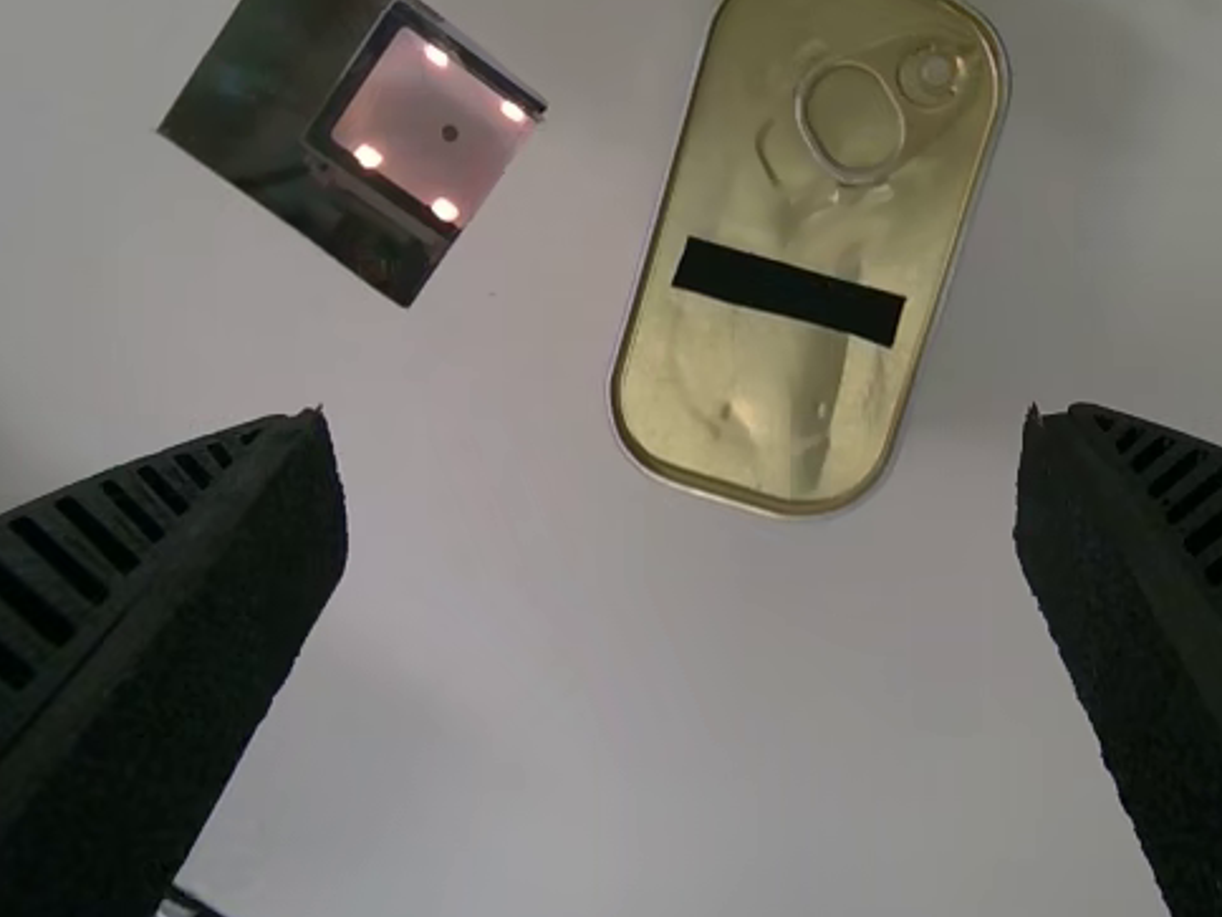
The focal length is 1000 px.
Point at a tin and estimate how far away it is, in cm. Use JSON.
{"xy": [814, 236], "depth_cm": 18.3}
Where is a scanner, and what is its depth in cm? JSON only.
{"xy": [422, 122], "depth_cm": 22.7}
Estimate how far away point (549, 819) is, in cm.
25.1
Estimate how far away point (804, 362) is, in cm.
18.5
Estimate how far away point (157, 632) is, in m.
0.076
